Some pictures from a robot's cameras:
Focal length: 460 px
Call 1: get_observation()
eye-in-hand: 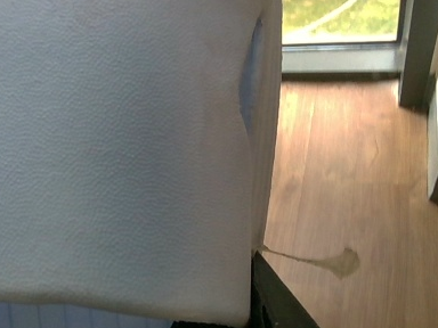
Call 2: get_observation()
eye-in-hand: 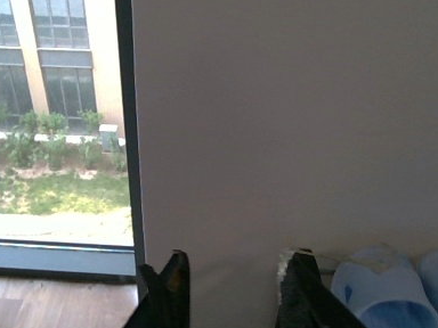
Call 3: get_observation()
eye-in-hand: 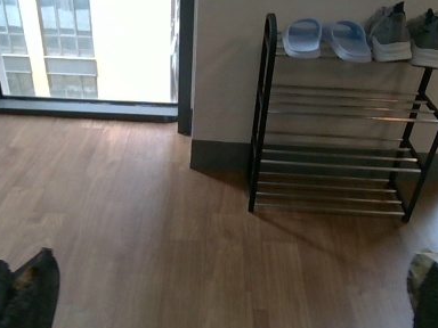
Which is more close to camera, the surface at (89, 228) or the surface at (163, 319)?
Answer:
the surface at (163, 319)
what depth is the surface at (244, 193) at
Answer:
136.4 centimetres
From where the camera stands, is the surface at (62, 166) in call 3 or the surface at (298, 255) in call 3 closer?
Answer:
the surface at (298, 255) in call 3
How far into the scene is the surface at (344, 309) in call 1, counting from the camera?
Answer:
75.7 centimetres
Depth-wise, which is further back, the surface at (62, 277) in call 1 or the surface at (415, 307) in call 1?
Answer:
the surface at (415, 307) in call 1
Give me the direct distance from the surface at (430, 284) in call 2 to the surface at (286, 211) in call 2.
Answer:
18.1 centimetres
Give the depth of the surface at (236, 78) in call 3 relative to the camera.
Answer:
126.4 centimetres
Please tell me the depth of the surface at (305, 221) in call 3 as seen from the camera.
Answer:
125.6 centimetres
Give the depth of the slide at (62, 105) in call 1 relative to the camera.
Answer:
6.4 centimetres
